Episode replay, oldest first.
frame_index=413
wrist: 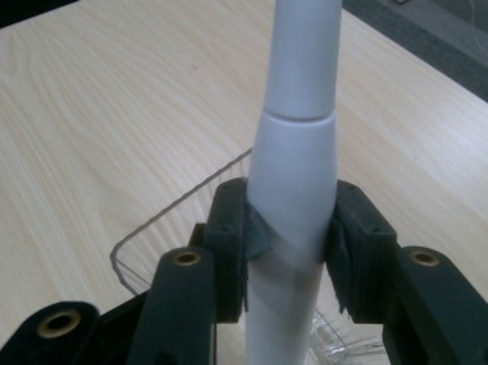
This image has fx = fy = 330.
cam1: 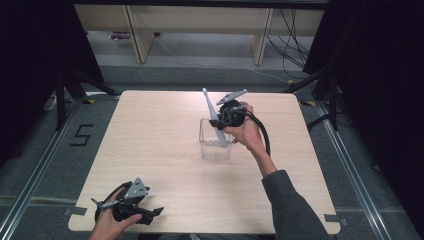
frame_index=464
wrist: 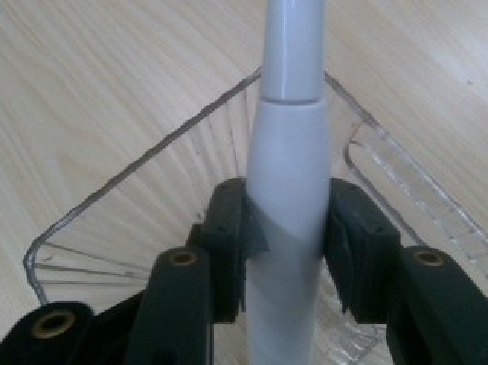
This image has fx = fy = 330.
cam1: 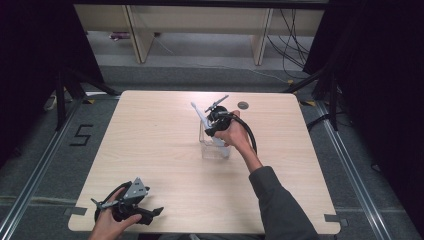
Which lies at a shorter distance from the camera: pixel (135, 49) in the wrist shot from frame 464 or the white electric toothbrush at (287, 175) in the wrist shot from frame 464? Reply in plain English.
Between pixel (135, 49) in the wrist shot from frame 464 and the white electric toothbrush at (287, 175) in the wrist shot from frame 464, the lens is nearest to the white electric toothbrush at (287, 175) in the wrist shot from frame 464.
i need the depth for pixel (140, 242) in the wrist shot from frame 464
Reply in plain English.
The camera sees pixel (140, 242) in the wrist shot from frame 464 at a depth of 18.9 centimeters.
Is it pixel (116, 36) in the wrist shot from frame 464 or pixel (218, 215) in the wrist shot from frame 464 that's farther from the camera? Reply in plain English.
As for pixel (116, 36) in the wrist shot from frame 464 and pixel (218, 215) in the wrist shot from frame 464, the farther away is pixel (116, 36) in the wrist shot from frame 464.
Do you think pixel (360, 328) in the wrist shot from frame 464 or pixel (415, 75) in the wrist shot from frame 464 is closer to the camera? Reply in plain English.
Looking at pixel (360, 328) in the wrist shot from frame 464 and pixel (415, 75) in the wrist shot from frame 464, what sits nearer the lens is pixel (360, 328) in the wrist shot from frame 464.
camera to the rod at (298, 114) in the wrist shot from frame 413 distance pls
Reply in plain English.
The rod at (298, 114) in the wrist shot from frame 413 is at a depth of 7.6 centimeters.
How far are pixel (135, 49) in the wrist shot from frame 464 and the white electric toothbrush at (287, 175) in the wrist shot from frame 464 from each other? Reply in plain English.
A straight line from pixel (135, 49) in the wrist shot from frame 464 to the white electric toothbrush at (287, 175) in the wrist shot from frame 464 would be 19.3 centimeters long.
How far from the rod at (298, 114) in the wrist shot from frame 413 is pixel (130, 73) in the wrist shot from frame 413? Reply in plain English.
The estimated distance from the rod at (298, 114) in the wrist shot from frame 413 to pixel (130, 73) in the wrist shot from frame 413 is 31.5 centimeters.
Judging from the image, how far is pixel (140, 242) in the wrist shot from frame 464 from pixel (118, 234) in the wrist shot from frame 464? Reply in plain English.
Going straight from pixel (140, 242) in the wrist shot from frame 464 to pixel (118, 234) in the wrist shot from frame 464 covers 1.4 centimeters.
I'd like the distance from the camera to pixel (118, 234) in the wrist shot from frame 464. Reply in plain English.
In camera coordinates, pixel (118, 234) in the wrist shot from frame 464 has a depth of 19.1 centimeters.
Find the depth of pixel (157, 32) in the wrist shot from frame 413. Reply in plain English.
The camera sees pixel (157, 32) in the wrist shot from frame 413 at a depth of 38.0 centimeters.
